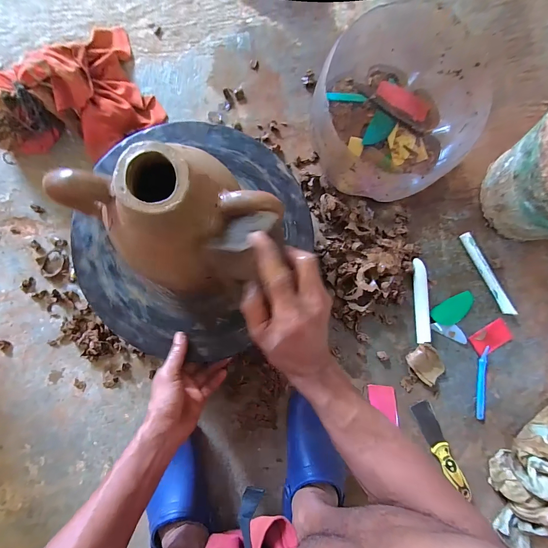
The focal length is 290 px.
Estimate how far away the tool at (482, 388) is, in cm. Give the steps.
Edges: (485, 347), (481, 421)
Physical size across the line of sight ≈ 14.0 cm
Apparent size = √((485 - 481)² + (421 - 347)²) = 74 px
Distance from the camera = focal length · physical size / apparent size = 290 · 14.0 / 74 = 54.9 cm
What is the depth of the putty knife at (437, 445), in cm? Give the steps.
Edges: (420, 401), (468, 501)
Physical size across the line of sight ≈ 20.2 cm
Apparent size = √((468 - 420)² + (501 - 401)²) = 111 px
Distance from the camera = focal length · physical size / apparent size = 290 · 20.2 / 111 = 52.8 cm
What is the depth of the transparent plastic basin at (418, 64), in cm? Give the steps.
Edges: (404, 1), (403, 198)
Physical size across the line of sight ≈ 32.1 cm
Apparent size = √((404 - 403)² + (198 - 1)²) = 197 px
Distance from the camera = focal length · physical size / apparent size = 290 · 32.1 / 197 = 47.3 cm
